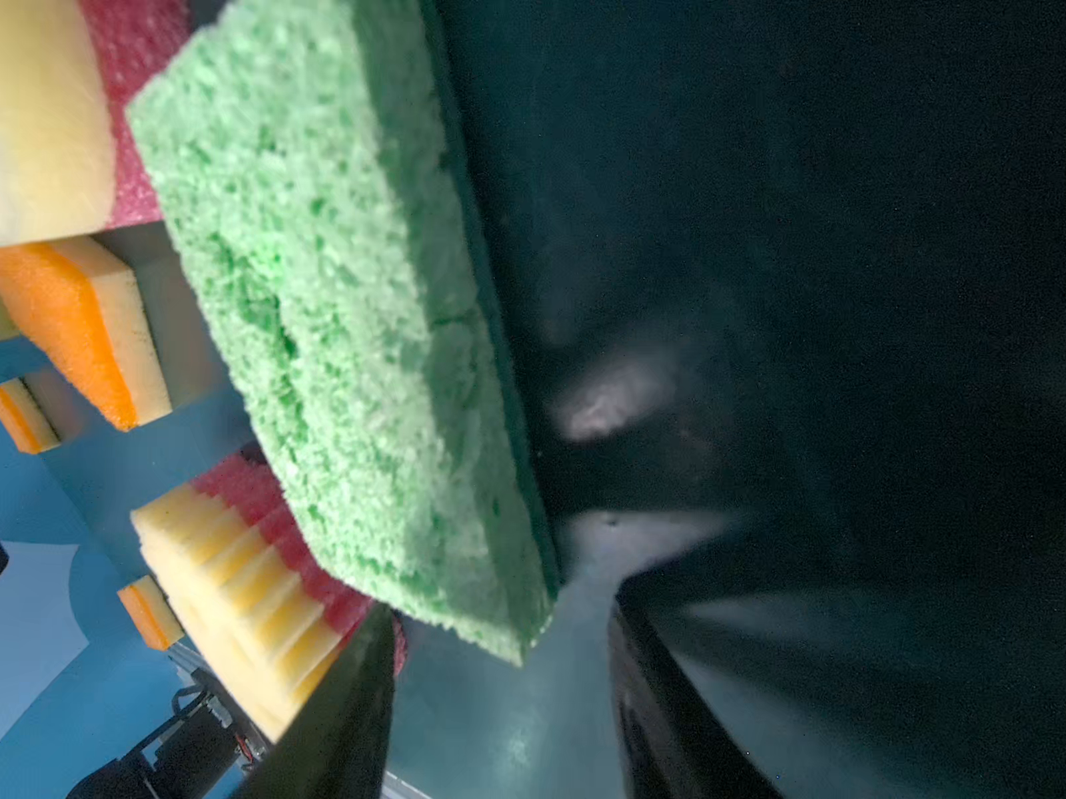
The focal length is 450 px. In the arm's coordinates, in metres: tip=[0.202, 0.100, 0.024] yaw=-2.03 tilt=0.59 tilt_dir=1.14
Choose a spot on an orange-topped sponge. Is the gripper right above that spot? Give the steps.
Orange-topped sponge: at (68, 289)
Spot straight below the gripper: (527, 560)
Gap right in the image ≈ -0.176 m
Gap up in the image ≈ 0.037 m
Image right, in the arm's axes = (cos(yaw), sin(yaw)) = (cos(-2.03), sin(-2.03)) = (-0.443, -0.896)
Image up, in the arm's axes = (-sin(yaw), cos(yaw)) = (0.896, -0.443)
Move = gap right × image right + gap up × image up = -0.176 × (-0.443, -0.896) + 0.037 × (0.896, -0.443) = (0.111, 0.141) m
Goal = tip + move = (0.202, 0.100) + (0.111, 0.141) = (0.313, 0.241) m
Length of the move = √(0.111² + 0.141²) = 0.179 m
Lined up (within 0.02 m)? 0.179 ≥ 0.02, so no
